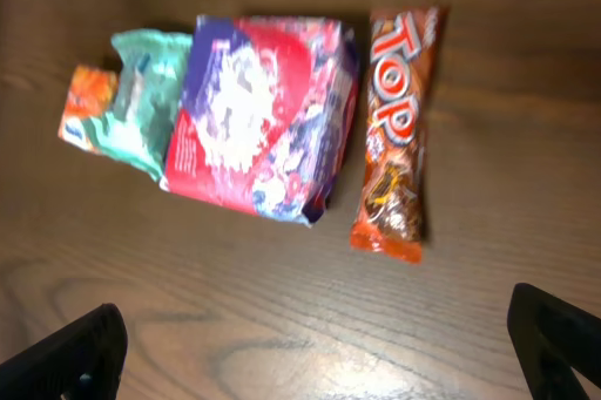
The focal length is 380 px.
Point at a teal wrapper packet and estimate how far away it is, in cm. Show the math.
Location: (135, 126)
Endpoints: (125, 161), (155, 30)
Apparent size = √((155 − 125)² + (161 − 30)²) = 134 px
Physical size ≈ 11.4 cm
Depth = focal length × physical size ÷ apparent size = 380 × 11.4 ÷ 134 = 32.3 cm
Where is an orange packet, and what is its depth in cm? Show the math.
Location: (406, 29)
Endpoints: (384, 252), (408, 9)
Apparent size = √((408 − 384)² + (252 − 9)²) = 244 px
Physical size ≈ 16.5 cm
Depth = focal length × physical size ÷ apparent size = 380 × 16.5 ÷ 244 = 25.7 cm
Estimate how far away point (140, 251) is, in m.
0.35
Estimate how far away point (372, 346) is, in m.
0.27
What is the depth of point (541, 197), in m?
0.24
